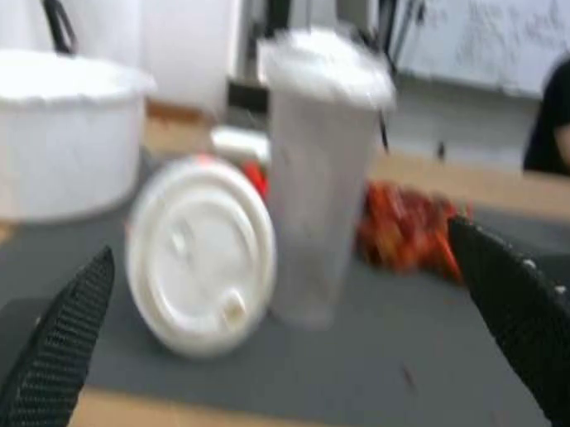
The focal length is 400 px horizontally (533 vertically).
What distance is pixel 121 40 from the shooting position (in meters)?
0.747

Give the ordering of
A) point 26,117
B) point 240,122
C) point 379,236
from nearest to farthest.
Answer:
1. point 26,117
2. point 379,236
3. point 240,122

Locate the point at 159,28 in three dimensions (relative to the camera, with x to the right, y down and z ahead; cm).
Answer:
(-23.8, -26.2, 73.6)

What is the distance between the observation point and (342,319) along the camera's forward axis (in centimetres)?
31.8

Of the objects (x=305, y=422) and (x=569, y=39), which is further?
(x=569, y=39)

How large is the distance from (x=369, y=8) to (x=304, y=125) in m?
1.127

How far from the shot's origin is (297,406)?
0.241 metres

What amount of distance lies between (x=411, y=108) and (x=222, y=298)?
2845 millimetres

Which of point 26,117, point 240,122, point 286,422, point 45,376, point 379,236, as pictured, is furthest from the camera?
point 240,122

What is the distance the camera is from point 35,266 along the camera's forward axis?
30.2cm

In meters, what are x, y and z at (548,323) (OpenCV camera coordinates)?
(0.053, 0.017, 0.087)

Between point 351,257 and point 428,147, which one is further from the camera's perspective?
point 428,147

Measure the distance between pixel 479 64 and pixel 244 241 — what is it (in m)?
2.745

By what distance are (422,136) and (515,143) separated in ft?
2.129

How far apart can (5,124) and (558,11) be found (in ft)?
9.981

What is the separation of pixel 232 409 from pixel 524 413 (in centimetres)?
18.3

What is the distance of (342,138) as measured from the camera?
0.256 m

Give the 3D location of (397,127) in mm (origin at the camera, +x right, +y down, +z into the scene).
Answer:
(779, -453, 2903)

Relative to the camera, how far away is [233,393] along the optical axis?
0.240 m

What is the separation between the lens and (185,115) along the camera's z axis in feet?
2.500

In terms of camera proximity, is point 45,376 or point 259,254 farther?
point 259,254

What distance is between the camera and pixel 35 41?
0.731 m

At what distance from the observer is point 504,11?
252.9cm
